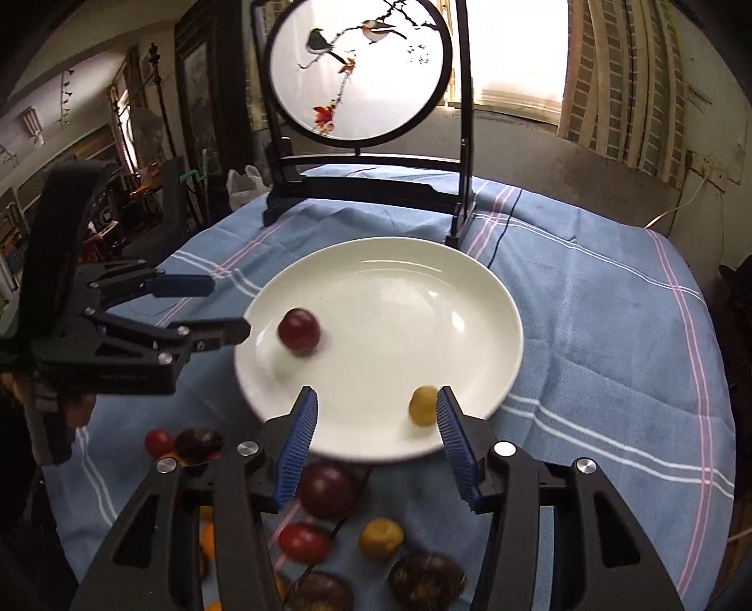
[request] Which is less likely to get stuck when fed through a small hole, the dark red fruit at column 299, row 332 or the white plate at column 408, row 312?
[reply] The dark red fruit.
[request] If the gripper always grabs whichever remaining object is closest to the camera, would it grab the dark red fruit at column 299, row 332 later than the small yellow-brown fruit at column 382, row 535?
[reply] Yes.
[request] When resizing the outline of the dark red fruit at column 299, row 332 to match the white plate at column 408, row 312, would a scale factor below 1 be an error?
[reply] Yes.
